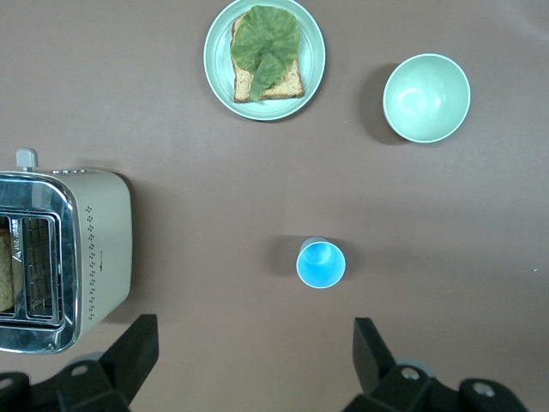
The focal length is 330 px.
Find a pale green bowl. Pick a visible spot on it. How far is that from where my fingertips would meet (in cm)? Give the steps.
Where the fingertips would meet: pixel (256, 335), depth ≈ 16.4 cm
Pale green bowl: pixel (427, 90), depth ≈ 54.9 cm
Forward = object depth - fingertip depth = 54.9 - 16.4 = 38.5 cm
Right of the fingertips ≈ 26.1 cm
Down from the fingertips ≈ -26.0 cm
Straight-line distance = √(forward² + right² + down²) = √(38.5² + 26.1² + (-26.0)²) = 53.3 cm
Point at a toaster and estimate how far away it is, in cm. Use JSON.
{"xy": [65, 219], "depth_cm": 43.3}
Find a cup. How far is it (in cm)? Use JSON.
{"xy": [321, 261], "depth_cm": 59.2}
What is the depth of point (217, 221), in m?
0.60
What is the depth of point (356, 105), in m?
0.57
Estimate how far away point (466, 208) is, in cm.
59.1
